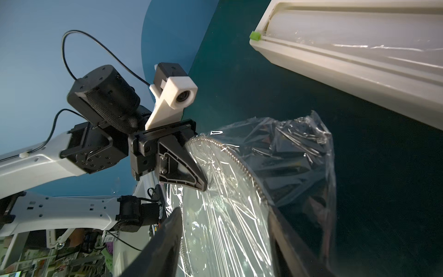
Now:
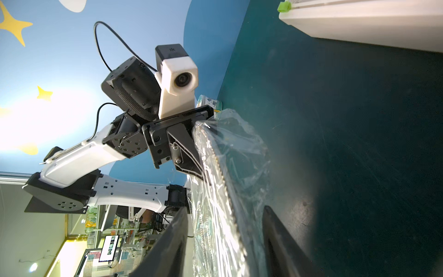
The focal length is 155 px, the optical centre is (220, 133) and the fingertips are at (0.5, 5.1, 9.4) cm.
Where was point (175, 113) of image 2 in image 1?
[161, 125]
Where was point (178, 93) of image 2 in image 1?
[176, 107]
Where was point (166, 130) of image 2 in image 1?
[157, 141]
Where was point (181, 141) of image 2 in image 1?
[175, 152]
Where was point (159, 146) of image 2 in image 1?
[147, 156]
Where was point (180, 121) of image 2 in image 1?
[170, 133]
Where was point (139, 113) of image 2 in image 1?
[116, 125]
